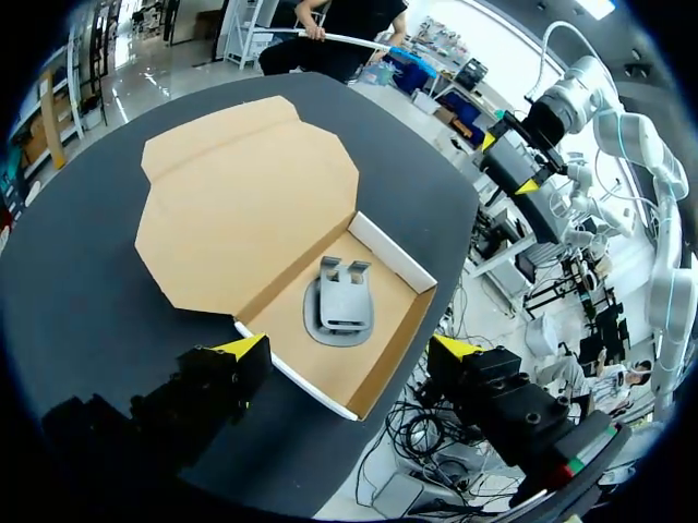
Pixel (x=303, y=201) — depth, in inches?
9 in

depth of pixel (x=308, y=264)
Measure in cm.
26 cm

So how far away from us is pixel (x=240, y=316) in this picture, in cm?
18 cm

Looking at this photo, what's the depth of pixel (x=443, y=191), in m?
0.48 m

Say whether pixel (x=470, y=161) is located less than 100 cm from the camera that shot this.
no

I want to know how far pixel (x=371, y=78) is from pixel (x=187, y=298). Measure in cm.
394 cm

